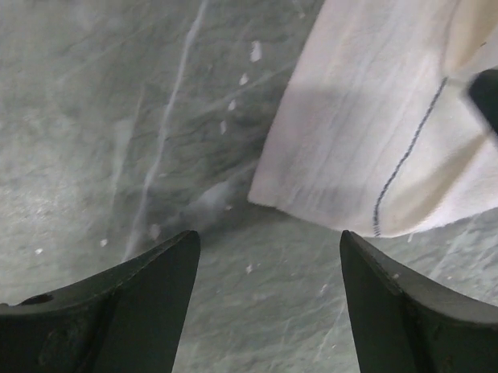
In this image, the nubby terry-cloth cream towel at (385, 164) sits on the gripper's right.
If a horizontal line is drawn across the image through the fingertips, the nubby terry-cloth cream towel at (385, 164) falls above it.
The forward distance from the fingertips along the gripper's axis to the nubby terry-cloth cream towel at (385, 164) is 3.8 centimetres.
